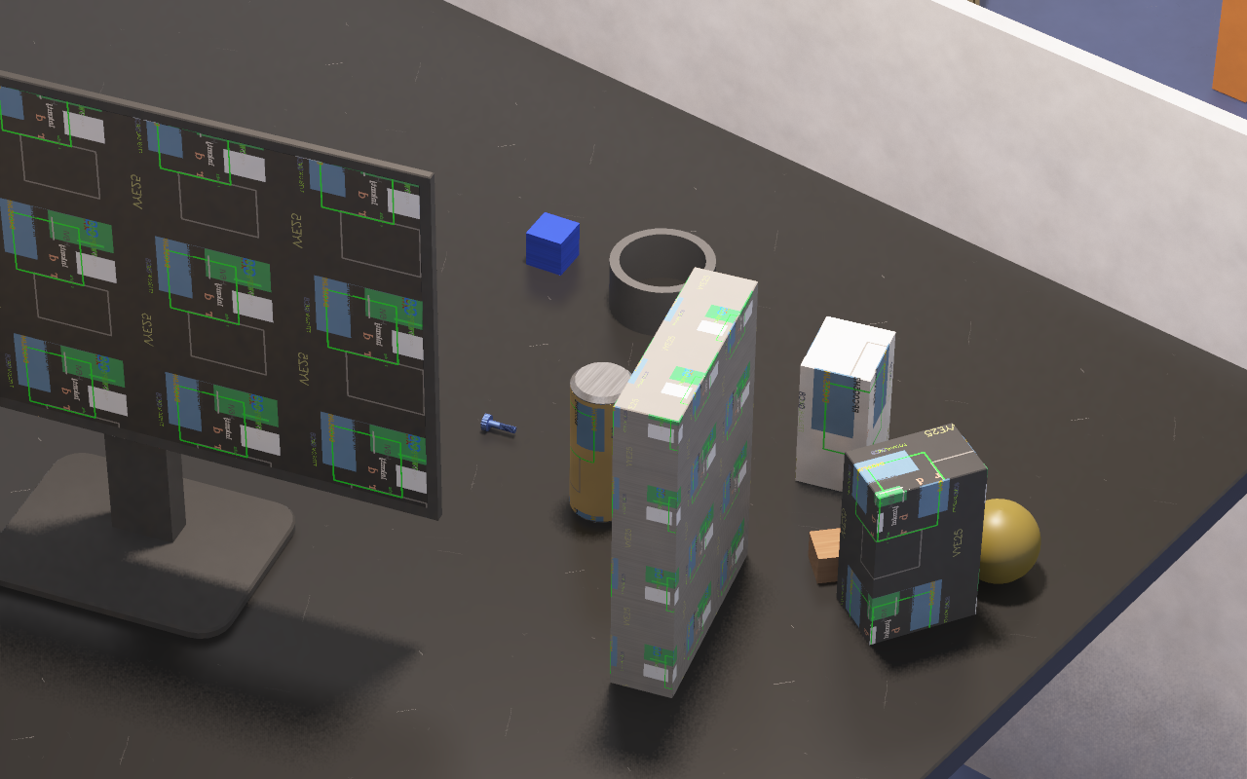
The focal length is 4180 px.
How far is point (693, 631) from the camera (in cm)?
329.8
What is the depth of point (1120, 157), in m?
3.763
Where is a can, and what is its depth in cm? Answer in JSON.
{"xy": [593, 438], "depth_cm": 338.5}
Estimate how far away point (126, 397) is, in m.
3.310
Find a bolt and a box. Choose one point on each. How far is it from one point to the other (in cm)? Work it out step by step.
Bolt: at (490, 423), depth: about 353.1 cm
Box: at (682, 480), depth: about 315.5 cm
Offset in the image plane: about 16.2 cm
Depth offset = 353.1 - 315.5 = 37.6 cm
Distance = sqrt(offset in the image plane^2 + depth offset^2) = sqrt(16.2^2 + 37.6^2) = 40.9 cm
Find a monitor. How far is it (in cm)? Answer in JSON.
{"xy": [204, 345], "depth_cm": 324.4}
